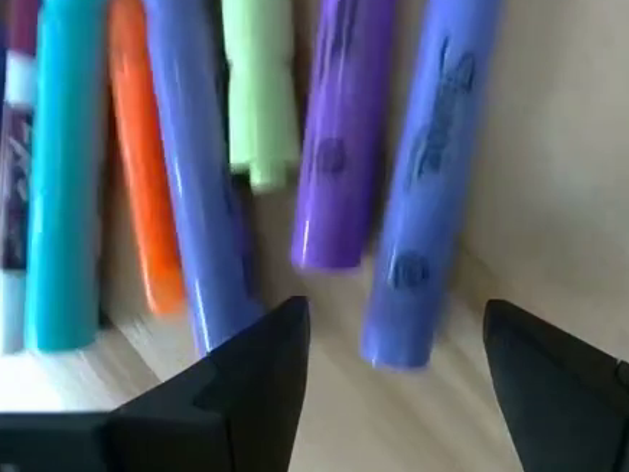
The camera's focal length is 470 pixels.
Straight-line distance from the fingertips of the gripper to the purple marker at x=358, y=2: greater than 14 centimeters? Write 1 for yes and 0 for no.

0

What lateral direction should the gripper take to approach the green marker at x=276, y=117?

left

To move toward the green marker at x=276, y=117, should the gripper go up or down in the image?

up

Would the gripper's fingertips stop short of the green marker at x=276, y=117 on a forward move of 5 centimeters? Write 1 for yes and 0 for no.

0

